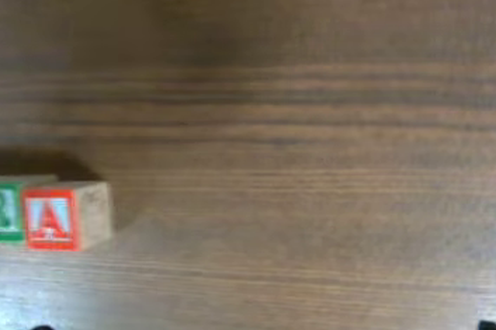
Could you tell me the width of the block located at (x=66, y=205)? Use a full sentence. Edge to edge, the block located at (x=66, y=205) spans 41mm.
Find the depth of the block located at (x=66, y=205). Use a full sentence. From the viewpoint of this photo, the block located at (x=66, y=205) is 215mm away.
